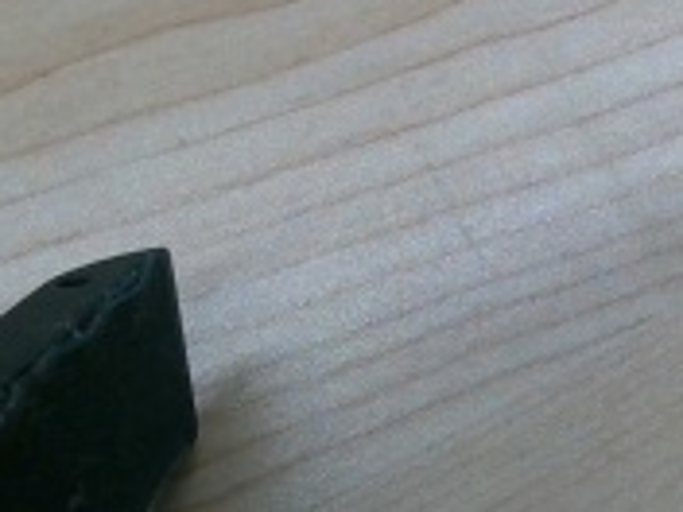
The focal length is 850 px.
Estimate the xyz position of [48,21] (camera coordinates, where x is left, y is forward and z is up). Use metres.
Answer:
(0.042, 0.136, 0.034)

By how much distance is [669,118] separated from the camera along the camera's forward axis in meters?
0.11

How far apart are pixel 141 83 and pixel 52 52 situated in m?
0.01

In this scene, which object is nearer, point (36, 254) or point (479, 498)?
point (479, 498)

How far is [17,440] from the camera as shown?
0.07m

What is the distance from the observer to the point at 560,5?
4.89 inches

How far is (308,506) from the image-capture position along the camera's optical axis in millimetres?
97

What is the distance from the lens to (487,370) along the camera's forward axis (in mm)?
101

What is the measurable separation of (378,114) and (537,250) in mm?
30

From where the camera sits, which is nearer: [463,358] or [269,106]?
[463,358]

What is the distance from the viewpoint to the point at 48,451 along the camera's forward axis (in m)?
0.07

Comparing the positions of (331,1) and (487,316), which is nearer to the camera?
(487,316)

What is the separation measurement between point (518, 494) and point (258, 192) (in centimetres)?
5.3

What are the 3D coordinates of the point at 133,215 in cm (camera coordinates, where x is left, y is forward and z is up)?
(2.6, 11.8, 0.5)

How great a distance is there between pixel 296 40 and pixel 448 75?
23 millimetres

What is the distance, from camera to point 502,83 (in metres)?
0.12

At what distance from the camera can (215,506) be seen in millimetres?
99

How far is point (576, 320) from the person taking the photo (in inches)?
4.01

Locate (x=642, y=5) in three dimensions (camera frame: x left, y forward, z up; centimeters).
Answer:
(-4.5, 12.2, 3.8)

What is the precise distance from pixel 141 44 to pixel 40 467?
0.08 meters
